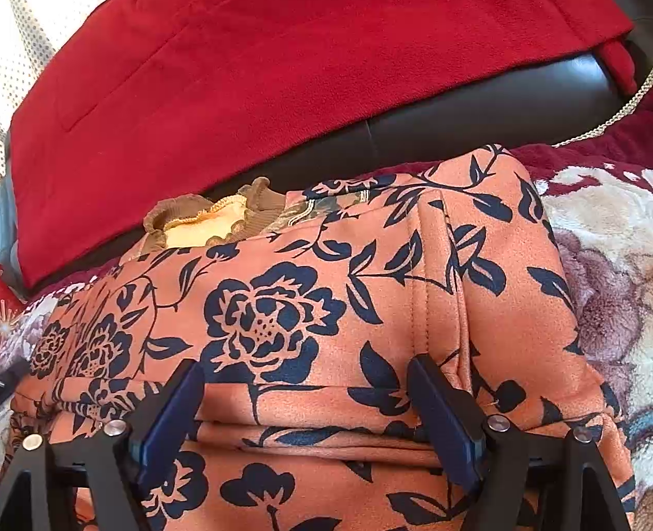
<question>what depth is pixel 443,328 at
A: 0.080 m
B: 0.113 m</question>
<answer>B</answer>
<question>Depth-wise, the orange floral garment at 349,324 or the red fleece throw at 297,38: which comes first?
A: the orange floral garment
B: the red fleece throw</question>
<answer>A</answer>
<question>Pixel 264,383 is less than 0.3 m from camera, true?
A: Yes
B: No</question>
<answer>A</answer>
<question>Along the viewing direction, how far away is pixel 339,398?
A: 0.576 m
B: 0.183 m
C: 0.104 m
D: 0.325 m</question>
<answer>C</answer>
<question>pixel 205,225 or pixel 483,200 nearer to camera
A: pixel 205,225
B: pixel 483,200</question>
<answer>B</answer>
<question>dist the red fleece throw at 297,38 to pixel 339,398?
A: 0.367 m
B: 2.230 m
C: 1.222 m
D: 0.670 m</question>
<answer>A</answer>
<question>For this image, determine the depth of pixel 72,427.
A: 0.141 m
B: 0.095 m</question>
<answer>A</answer>
